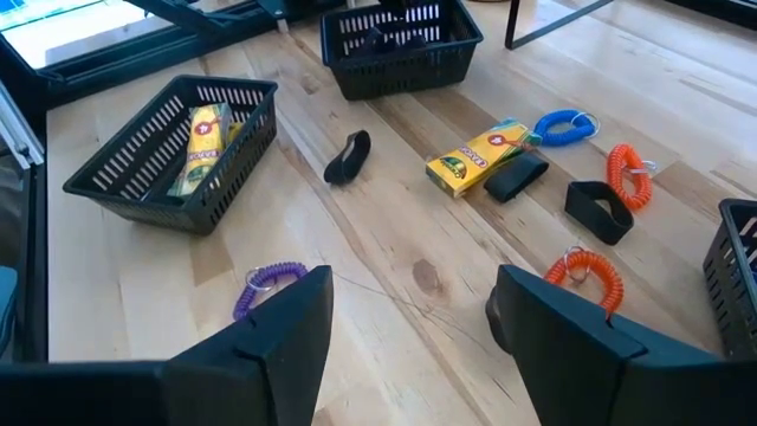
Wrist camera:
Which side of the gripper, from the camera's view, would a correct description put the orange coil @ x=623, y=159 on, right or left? Right.
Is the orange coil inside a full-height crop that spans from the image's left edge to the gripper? No.
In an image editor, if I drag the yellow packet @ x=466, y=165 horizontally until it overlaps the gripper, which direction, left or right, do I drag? Left.
